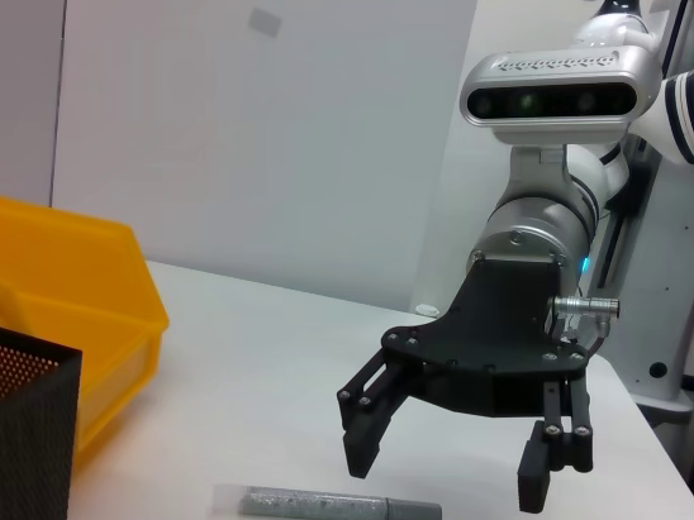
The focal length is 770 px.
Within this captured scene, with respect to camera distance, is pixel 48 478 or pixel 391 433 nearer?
pixel 48 478

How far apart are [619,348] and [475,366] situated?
1.855m

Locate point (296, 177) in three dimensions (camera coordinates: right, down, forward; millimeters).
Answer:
(-52, -86, 801)

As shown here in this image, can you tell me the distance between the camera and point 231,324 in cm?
68.6

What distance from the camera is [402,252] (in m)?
0.823

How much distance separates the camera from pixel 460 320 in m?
0.373

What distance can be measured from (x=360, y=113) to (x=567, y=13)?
1.804 m

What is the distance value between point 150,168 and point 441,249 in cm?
181.3

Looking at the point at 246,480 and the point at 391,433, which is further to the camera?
the point at 391,433

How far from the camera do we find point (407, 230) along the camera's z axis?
816 mm

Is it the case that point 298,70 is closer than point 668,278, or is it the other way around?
point 298,70

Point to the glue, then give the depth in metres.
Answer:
(338,509), 0.430 metres

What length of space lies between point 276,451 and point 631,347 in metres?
1.755

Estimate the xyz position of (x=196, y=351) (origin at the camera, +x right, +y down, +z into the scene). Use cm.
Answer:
(-12.2, 7.4, 62.0)

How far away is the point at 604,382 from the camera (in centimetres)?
72.2

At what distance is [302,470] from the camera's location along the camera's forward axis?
479 mm

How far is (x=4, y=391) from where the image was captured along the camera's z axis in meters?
0.347

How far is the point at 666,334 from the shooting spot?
2035 mm
